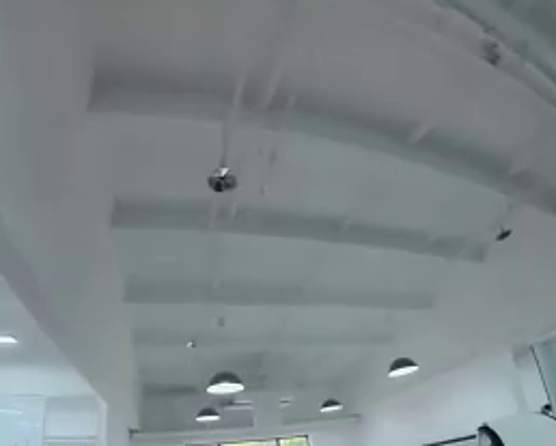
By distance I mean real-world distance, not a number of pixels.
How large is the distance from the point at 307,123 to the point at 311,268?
2.127 meters

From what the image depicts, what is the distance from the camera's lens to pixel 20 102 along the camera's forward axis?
134.0cm

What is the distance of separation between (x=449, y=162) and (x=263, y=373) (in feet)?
14.605

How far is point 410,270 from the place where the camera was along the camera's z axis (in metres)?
4.677

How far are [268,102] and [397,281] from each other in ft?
11.342

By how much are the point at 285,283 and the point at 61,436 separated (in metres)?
3.905

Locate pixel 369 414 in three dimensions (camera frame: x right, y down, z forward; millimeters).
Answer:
(1746, 3388, 5086)

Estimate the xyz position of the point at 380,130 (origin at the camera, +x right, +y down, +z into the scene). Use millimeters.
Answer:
(914, -861, 2998)

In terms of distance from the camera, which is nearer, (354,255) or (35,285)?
(35,285)

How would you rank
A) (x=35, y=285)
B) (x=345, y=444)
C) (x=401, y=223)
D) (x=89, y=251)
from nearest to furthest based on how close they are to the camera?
(x=35, y=285)
(x=89, y=251)
(x=401, y=223)
(x=345, y=444)

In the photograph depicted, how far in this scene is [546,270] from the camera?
407.6 centimetres

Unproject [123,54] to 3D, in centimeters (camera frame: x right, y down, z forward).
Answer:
(-105.3, -125.4, 220.6)

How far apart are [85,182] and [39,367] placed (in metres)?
3.343

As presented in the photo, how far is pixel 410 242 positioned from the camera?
13.988ft

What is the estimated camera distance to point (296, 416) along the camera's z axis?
5.126 metres

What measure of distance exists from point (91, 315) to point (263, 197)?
6.861 ft

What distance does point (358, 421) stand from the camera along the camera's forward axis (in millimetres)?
5049

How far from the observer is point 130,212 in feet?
10.824

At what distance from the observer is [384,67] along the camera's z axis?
2509 mm

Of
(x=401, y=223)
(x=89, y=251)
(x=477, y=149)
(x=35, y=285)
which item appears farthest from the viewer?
(x=401, y=223)

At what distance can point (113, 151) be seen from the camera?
2731 millimetres

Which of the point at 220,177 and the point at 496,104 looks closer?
the point at 220,177

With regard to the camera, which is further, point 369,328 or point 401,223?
point 369,328
